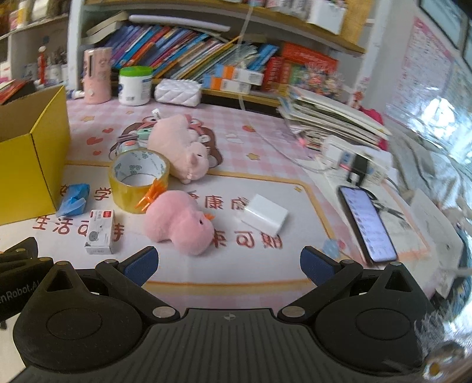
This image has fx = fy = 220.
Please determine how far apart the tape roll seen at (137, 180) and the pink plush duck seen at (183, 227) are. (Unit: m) It's about 0.145 m.
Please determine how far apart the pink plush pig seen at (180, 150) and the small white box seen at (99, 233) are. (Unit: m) It's about 0.158 m.
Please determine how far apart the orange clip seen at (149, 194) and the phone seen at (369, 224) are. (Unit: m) It's about 0.339 m.
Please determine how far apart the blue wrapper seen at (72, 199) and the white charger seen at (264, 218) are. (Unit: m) It's about 0.247 m.
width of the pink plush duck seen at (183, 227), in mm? About 54 mm across.
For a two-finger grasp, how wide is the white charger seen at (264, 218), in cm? It's about 5.4 cm across.
